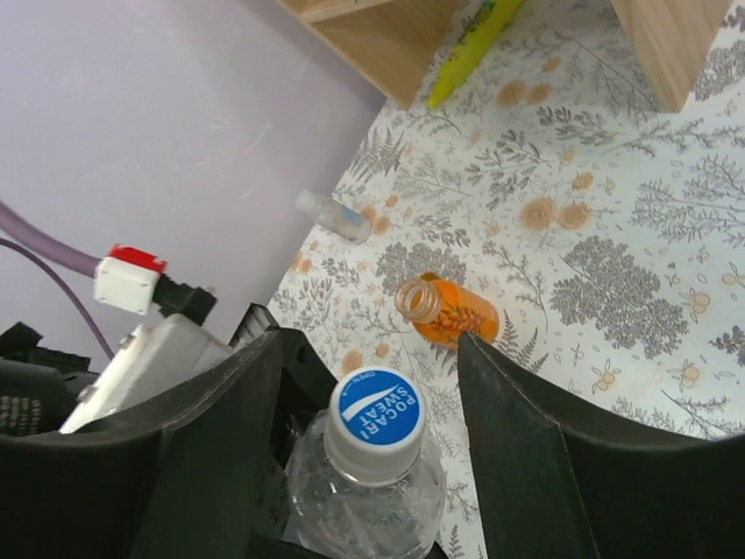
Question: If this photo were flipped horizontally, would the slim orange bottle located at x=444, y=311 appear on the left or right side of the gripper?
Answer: left

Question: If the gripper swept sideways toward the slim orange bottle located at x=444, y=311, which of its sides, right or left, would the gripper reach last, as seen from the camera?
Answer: right

